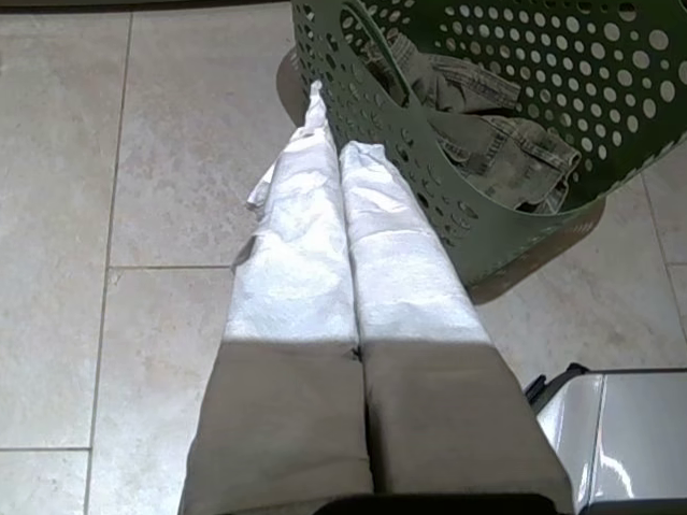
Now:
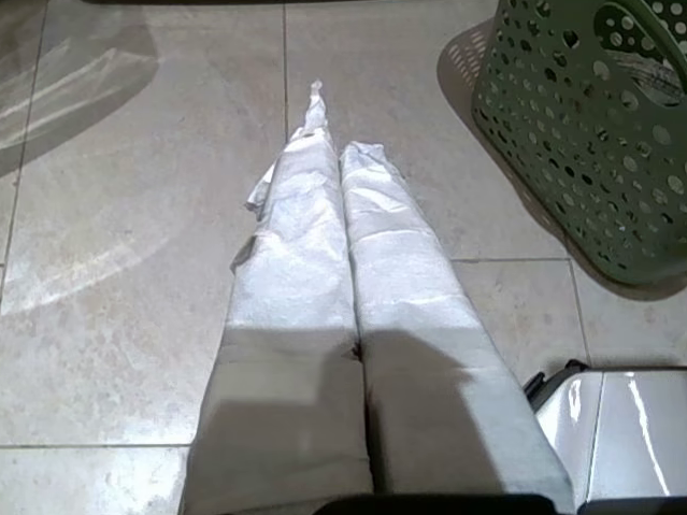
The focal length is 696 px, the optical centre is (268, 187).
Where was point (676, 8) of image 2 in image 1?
[493, 12]
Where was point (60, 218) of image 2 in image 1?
out of view
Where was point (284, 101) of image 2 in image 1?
[120, 108]
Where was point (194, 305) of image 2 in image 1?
[8, 311]
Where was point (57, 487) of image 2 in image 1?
out of view
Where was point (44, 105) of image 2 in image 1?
out of view
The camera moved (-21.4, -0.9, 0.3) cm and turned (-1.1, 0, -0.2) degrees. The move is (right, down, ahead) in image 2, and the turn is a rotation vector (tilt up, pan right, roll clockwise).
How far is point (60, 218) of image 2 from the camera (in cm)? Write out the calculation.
In image 1: out of view, so can't triangulate
Depth by eye ≈ 83.6 cm
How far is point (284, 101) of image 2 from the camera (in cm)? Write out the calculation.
In image 1: (120, 108)
Lens distortion: small
With the camera's turn undone = (120, 108) rotated by (1.1, 0, 0.2) degrees = (120, 94)
Disparity in x = 120 - 284 = -164 px
Pixels from centre = 120 - 268 = -148 px
Depth = (focal length * move right - pixels from centre * move ahead) / disparity = (696 * (-21.4) - (-148) * 0.3) / (-164) = (-14894.4 - (-44.4)) / (-164) = -14850 / (-164) = 90.5 cm
